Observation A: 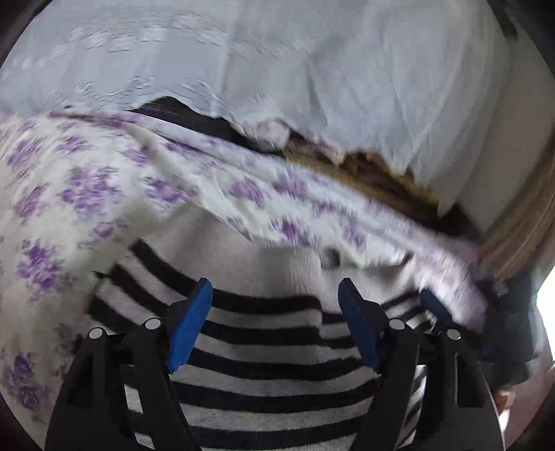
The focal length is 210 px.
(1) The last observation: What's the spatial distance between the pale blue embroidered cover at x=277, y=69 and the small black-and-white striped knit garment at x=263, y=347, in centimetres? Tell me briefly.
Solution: Approximately 40.7 cm.
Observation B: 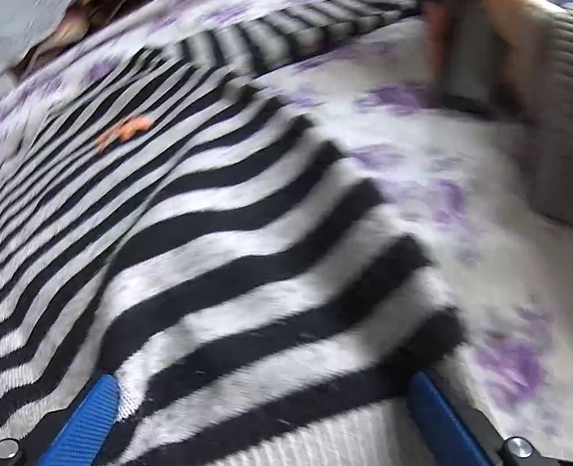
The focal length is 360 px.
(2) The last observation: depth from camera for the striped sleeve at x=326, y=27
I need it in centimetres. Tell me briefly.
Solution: It's 26.0 cm away.
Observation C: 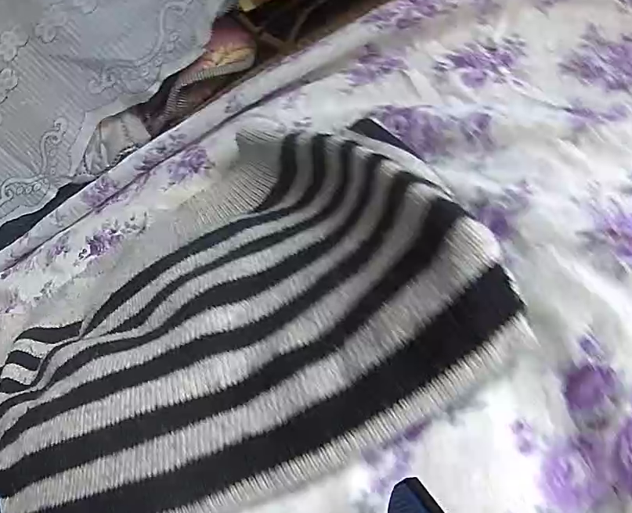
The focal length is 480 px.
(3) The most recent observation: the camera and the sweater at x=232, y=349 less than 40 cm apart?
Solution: Yep.
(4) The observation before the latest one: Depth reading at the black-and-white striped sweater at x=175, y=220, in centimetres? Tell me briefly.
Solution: The black-and-white striped sweater at x=175, y=220 sits about 14.2 cm away.
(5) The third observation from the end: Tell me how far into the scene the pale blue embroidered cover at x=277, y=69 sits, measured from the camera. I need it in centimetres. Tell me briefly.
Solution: Depth: 30.5 cm.
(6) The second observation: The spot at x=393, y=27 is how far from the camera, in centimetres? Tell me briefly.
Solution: Around 26.5 cm.
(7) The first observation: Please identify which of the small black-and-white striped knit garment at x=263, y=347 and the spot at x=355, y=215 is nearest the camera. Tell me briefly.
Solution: The small black-and-white striped knit garment at x=263, y=347 is in front.
